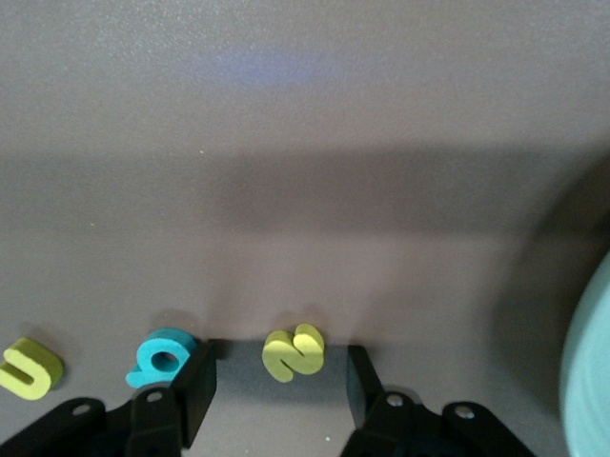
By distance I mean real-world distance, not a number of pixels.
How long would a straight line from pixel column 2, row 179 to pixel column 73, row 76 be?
Approximately 2.0 inches.
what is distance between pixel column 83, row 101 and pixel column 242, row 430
roughly 6.0 inches
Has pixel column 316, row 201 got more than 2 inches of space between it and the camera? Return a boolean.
true
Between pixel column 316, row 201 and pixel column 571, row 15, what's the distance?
Approximately 3.7 inches.
